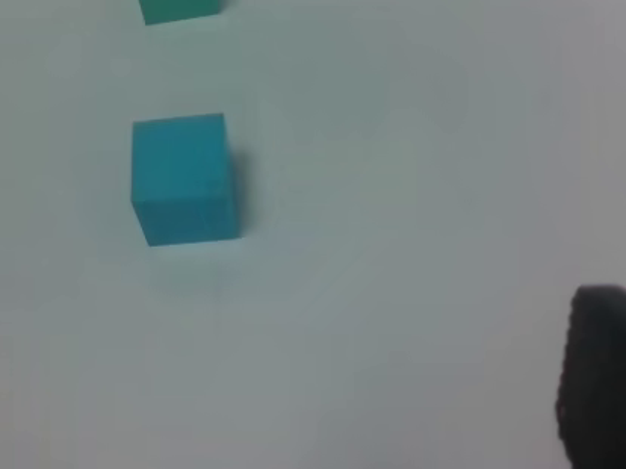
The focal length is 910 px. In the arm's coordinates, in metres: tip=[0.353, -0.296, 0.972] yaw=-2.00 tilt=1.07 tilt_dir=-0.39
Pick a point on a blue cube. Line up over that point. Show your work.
Blue cube: at (186, 179)
Going straight down, the gripper lands: below the image
Offset right in the image: about -0.020 m
Offset up in the image: about 0.164 m
Image right, in the arm's axes = (cos(yaw), sin(yaw)) = (cos(-2.00), sin(-2.00)) = (-0.416, -0.909)
Image up, in the arm's axes = (-sin(yaw), cos(yaw)) = (0.909, -0.416)
Move = offset right * image right + offset up * image up = -0.020 * (-0.416, -0.909) + 0.164 * (0.909, -0.416) = (0.157, -0.050) m
New position = tip + move = (0.353, -0.296) + (0.157, -0.050) = (0.510, -0.346) m
Length of the move = sqrt(0.157^2 + (-0.050)^2) = 0.165 m
Lined up before moving (within 0.02 m)? 0.165 >= 0.02, so no
